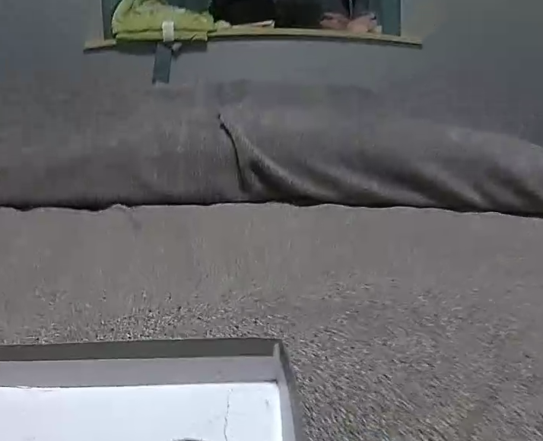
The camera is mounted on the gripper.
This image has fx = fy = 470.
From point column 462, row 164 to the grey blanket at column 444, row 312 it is three hundred seventy-one millimetres.
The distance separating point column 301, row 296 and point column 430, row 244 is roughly two hundred twelve millimetres.
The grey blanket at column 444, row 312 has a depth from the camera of three hundred ninety-six millimetres.
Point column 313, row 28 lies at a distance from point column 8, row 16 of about one thousand five hundred sixty-three millimetres.
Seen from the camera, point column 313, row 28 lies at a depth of two thousand three hundred eighteen millimetres.
